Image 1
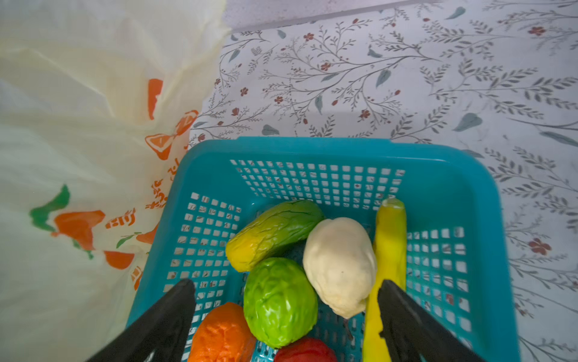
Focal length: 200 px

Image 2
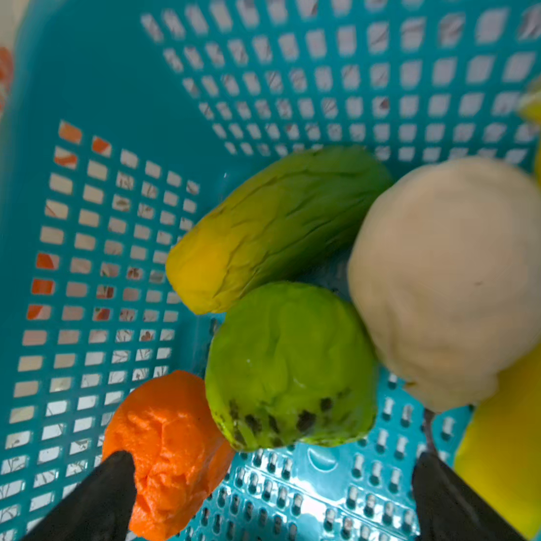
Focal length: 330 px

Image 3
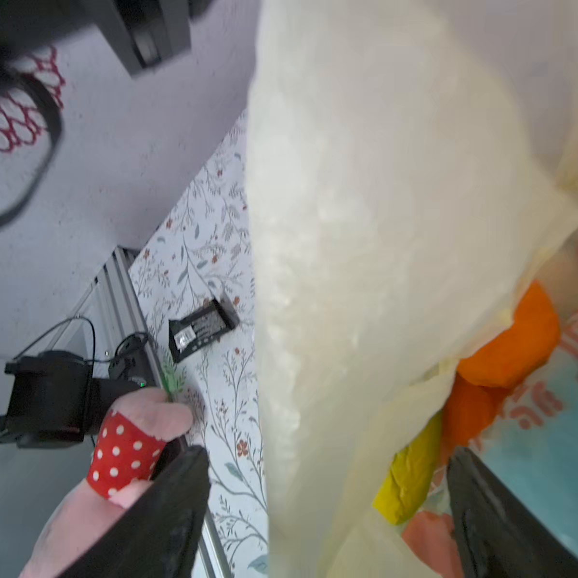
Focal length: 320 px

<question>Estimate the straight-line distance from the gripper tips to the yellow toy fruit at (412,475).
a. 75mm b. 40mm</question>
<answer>a</answer>
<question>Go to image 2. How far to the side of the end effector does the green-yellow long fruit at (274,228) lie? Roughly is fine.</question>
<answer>2mm right</answer>
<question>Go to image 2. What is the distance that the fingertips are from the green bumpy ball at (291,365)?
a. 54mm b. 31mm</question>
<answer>b</answer>
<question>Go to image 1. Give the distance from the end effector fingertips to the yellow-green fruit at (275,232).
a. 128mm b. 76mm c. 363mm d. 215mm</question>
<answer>a</answer>
